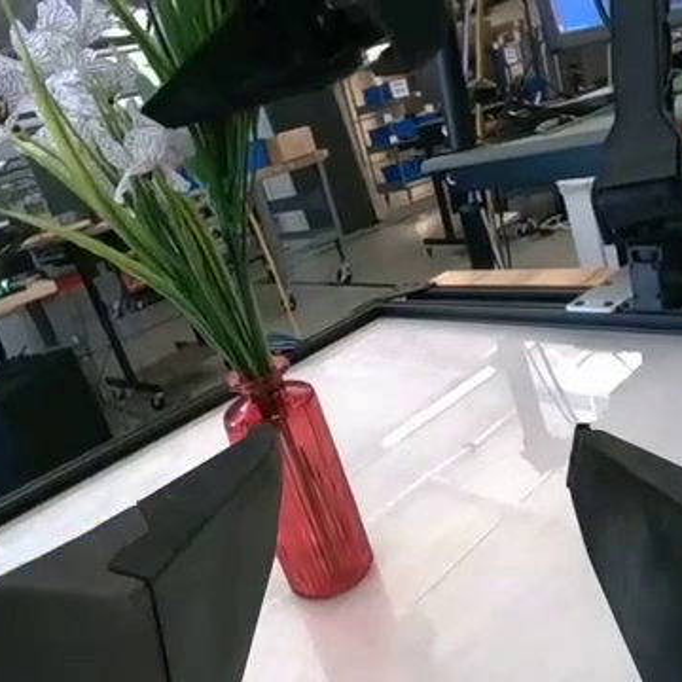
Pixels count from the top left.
<question>In this wrist-cam shot, should you move up or down to point straight at the blossoms at pixel (146, 146)?
A. up B. down</question>
<answer>A.</answer>
<question>how far ahead along the gripper direction is the blossoms at pixel (146, 146)
A. 0.250 metres B. 0.534 metres C. 0.172 metres D. 0.366 metres</question>
<answer>C.</answer>
<question>how much left or right till im lined up with the blossoms at pixel (146, 146)
A. 0.105 metres right B. 0.105 metres left</question>
<answer>B.</answer>
